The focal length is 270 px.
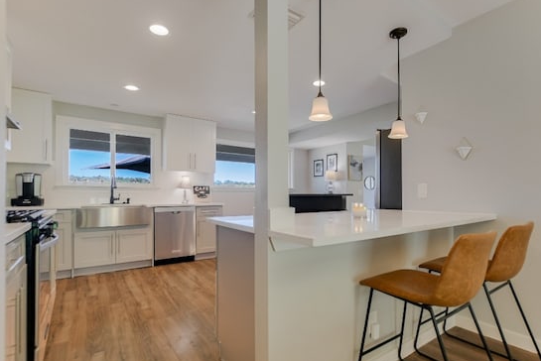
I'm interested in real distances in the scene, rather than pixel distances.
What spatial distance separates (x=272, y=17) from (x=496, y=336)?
272 centimetres

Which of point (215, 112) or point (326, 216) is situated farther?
point (215, 112)

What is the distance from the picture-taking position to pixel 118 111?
15.3 ft

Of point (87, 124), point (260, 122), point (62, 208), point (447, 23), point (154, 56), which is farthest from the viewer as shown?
point (87, 124)

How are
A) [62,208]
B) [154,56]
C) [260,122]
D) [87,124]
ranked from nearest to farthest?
[260,122] → [154,56] → [62,208] → [87,124]

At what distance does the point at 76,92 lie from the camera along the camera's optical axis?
3.83m

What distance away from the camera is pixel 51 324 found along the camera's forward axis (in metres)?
2.40

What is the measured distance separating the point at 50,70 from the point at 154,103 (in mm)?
1275

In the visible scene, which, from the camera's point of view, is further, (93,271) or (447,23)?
(93,271)

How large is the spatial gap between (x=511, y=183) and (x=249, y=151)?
4.90 metres

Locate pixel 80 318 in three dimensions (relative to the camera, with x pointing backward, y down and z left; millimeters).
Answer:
(-2495, 1250, 1698)

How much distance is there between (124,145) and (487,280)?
16.7 feet

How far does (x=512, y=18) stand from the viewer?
1.94 meters

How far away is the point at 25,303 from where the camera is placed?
151cm

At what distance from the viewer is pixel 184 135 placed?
16.0ft

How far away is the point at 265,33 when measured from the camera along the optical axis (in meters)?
1.33

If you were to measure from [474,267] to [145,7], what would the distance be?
103 inches

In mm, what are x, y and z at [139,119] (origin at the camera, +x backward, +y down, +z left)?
(-4830, -1040, 2232)

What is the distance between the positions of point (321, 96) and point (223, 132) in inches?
159

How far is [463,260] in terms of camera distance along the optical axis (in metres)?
1.18

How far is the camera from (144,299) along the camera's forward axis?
9.70ft

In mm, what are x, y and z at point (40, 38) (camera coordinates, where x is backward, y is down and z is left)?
(-2488, -1218, 1967)

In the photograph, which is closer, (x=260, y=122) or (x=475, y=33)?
(x=260, y=122)
